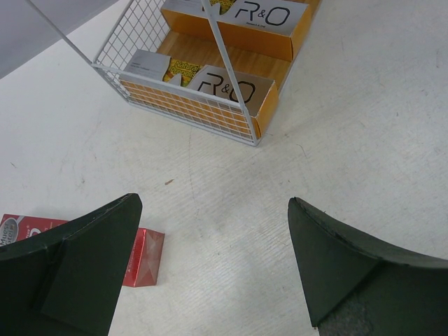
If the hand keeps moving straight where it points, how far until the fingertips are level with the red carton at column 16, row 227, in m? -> About 0.063m
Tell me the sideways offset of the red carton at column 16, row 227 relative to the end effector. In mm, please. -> Left: 233mm
